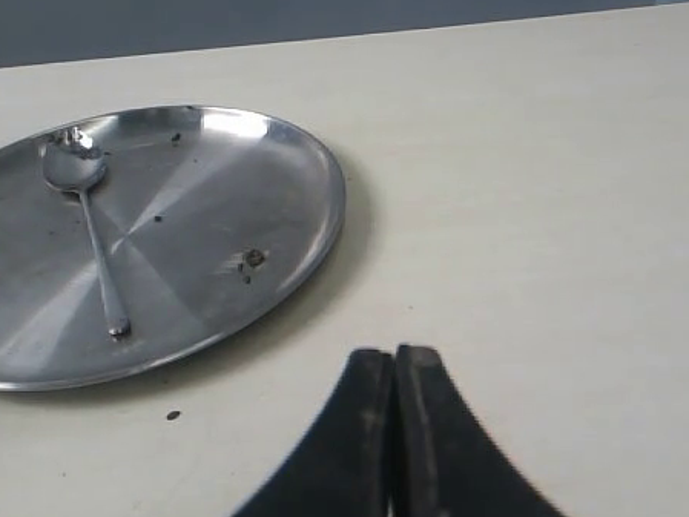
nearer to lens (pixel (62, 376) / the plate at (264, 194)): Pixel (62, 376).
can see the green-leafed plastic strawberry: NO.
